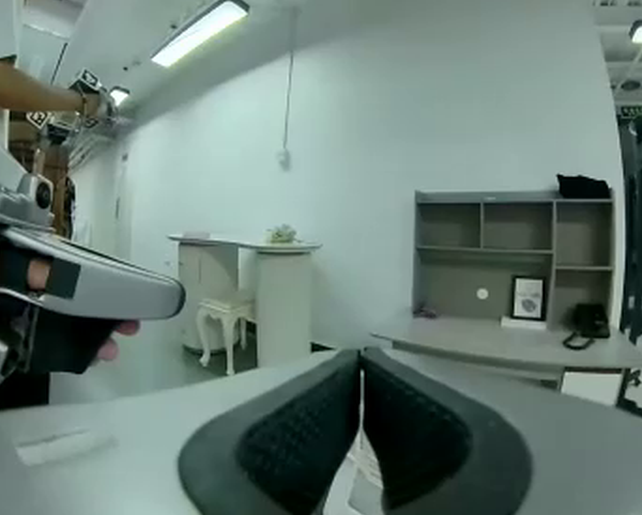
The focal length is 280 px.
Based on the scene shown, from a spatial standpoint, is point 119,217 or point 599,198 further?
point 119,217

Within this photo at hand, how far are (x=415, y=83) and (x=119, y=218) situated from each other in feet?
15.55

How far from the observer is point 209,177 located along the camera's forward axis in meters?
2.50

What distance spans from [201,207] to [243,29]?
1.73 metres

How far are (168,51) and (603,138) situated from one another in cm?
301.8

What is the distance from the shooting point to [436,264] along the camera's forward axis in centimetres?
136.7

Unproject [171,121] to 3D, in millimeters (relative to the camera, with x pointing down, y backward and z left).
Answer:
(-1548, -2990, 1825)

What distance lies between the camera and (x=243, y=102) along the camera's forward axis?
2193 millimetres

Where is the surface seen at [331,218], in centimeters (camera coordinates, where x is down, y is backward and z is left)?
(-23.4, -173.0, -6.1)

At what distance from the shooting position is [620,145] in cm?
78.5

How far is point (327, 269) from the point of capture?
1.77 meters

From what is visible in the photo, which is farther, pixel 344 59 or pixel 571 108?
pixel 344 59

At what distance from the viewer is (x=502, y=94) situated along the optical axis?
1.07 m

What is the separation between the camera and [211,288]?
179.3cm

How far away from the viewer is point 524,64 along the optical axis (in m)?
0.97

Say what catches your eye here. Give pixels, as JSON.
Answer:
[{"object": "chair", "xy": [348, 483]}]

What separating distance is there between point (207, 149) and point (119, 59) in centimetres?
166.9

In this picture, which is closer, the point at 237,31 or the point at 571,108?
the point at 571,108
